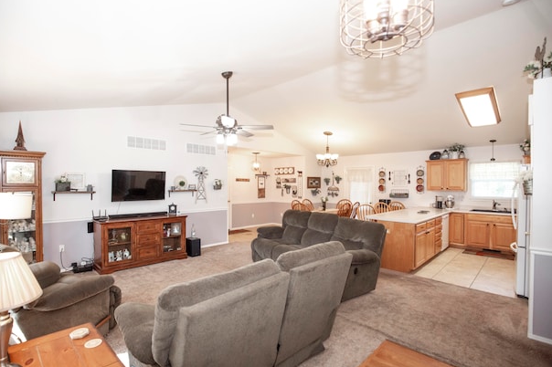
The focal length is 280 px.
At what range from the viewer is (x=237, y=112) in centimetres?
701

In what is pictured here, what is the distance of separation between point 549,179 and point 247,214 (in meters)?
7.47

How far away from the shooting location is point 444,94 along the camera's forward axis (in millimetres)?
4782

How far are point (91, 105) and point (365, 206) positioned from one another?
667cm

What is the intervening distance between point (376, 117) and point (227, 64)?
3613mm

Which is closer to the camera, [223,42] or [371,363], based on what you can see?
[371,363]

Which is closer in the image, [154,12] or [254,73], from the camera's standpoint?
[154,12]

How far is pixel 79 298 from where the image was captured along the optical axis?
2464mm

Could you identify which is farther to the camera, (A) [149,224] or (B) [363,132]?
(B) [363,132]

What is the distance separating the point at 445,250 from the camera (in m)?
6.12

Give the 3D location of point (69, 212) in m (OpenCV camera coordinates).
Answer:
(-3.47, 0.48, 4.64)

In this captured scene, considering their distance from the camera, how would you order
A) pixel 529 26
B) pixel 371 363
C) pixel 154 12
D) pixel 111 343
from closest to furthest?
pixel 371 363 → pixel 154 12 → pixel 111 343 → pixel 529 26

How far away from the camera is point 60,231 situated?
4.56 m

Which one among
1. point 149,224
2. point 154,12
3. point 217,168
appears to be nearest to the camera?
point 154,12

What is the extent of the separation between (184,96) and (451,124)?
207 inches

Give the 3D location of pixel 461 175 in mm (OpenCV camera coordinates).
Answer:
(4206, -178, 6442)

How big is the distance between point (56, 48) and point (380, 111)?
17.2 feet

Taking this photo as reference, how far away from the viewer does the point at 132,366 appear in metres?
2.10

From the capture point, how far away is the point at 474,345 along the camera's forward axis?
2.59 metres

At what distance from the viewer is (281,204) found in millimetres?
9520

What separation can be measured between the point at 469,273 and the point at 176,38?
536cm

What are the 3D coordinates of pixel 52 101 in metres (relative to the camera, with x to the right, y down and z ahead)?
(-3.17, -1.16, 3.92)

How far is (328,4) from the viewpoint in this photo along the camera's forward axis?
2465 mm
